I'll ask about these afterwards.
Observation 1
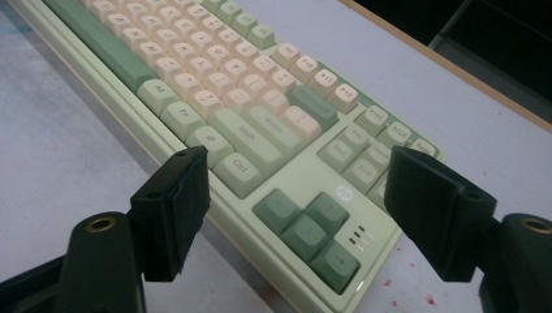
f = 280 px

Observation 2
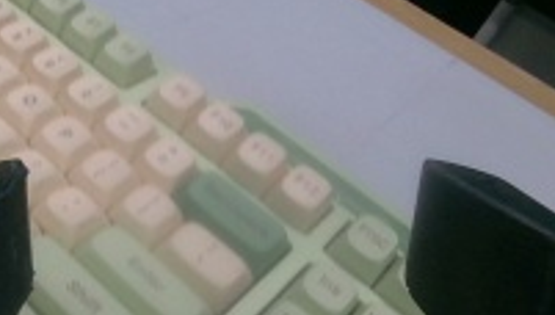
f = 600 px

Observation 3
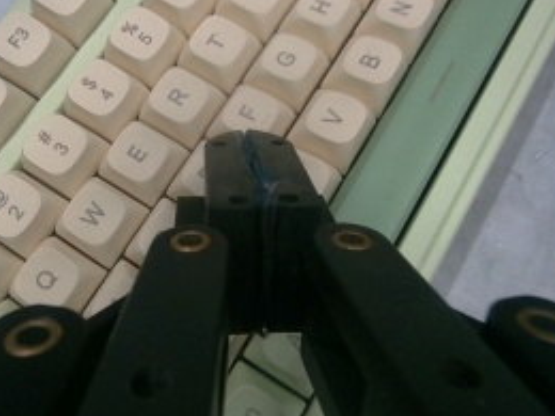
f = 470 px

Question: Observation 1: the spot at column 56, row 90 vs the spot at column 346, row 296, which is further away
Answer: spot at column 56, row 90

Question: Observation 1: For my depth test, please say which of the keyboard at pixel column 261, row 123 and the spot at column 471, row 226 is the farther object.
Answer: keyboard at pixel column 261, row 123

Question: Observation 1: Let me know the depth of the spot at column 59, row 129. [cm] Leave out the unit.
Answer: 17

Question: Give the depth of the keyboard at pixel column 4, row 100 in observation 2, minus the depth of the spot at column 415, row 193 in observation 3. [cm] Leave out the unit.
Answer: 7

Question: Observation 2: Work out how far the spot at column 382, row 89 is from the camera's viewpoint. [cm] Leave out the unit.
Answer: 36

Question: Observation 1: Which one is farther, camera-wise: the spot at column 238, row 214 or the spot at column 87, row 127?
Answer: spot at column 87, row 127

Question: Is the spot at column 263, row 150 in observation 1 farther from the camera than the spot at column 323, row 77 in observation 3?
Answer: yes

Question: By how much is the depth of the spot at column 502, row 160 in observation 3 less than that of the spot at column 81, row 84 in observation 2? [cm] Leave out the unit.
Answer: 6

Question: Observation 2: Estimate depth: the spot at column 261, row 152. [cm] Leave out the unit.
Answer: 21

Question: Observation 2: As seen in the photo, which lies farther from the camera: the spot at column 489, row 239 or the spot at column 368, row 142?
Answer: spot at column 368, row 142

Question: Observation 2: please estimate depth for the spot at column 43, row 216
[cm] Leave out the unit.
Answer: 17

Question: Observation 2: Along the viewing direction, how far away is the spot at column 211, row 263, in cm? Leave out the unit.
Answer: 17

